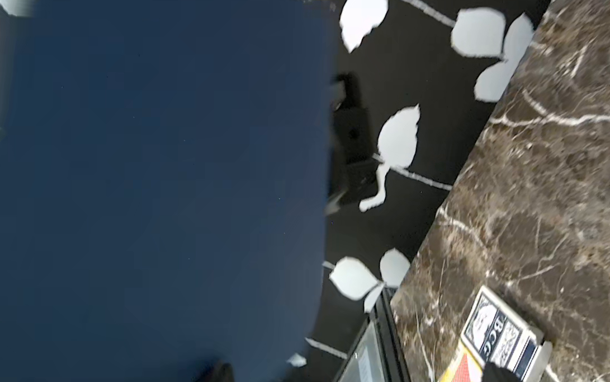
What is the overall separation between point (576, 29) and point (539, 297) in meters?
0.319

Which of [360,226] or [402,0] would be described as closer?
[402,0]

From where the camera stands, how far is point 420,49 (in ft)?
1.927

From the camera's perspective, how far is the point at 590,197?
13.34 inches

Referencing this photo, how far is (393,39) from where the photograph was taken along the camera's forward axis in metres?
0.584

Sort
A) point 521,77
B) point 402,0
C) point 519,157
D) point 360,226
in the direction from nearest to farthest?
point 519,157 < point 521,77 < point 402,0 < point 360,226

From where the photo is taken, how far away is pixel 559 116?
1.357 feet

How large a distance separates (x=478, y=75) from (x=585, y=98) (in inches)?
9.14

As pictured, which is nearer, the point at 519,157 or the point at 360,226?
the point at 519,157

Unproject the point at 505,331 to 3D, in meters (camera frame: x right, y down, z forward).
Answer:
(0.204, 0.133, 0.368)

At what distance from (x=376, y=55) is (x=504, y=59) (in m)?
0.218

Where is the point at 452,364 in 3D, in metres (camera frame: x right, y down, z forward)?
(0.174, 0.188, 0.434)

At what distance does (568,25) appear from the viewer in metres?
0.447

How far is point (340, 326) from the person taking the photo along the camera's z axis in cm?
78.5

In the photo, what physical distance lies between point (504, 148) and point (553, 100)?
0.090 meters

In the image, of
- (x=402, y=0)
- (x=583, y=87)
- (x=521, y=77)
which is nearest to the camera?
(x=583, y=87)

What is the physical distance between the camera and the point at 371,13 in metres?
0.572

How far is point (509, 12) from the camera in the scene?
55.8cm

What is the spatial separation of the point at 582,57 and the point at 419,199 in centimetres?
34.1

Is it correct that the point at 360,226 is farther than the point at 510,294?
Yes

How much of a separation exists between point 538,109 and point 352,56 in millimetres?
289

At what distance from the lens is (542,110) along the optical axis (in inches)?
17.65

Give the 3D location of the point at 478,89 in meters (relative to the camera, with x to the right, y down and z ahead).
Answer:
(0.298, -0.161, 0.605)
